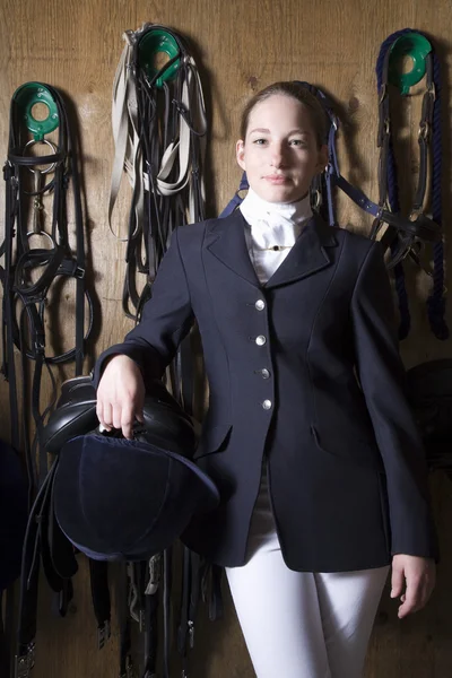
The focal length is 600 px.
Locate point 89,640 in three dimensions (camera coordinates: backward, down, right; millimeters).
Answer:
(-1770, 881, -398)

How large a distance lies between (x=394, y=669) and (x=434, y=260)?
3.91 feet

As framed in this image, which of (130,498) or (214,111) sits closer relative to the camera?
(130,498)

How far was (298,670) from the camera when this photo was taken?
1044 millimetres

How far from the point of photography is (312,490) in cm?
103

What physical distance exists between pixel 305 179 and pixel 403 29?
31.7 inches

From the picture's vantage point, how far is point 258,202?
1103 mm

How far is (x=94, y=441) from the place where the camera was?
103 cm

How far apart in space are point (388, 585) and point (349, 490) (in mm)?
864

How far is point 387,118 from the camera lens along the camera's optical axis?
158cm

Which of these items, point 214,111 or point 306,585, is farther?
point 214,111

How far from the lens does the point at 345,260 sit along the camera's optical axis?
1097 mm

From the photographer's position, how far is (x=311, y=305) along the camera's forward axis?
1063mm

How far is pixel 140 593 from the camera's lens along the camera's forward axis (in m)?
1.62

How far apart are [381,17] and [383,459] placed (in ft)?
4.03

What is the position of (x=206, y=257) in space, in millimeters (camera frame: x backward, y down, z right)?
(-1127, -153, -37)

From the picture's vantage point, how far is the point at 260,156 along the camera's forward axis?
1064 mm

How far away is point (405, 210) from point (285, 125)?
2.42 ft

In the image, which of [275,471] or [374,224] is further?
[374,224]

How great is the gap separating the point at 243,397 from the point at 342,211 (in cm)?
82

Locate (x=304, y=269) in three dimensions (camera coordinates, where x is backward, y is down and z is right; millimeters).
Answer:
(-1064, -122, 138)
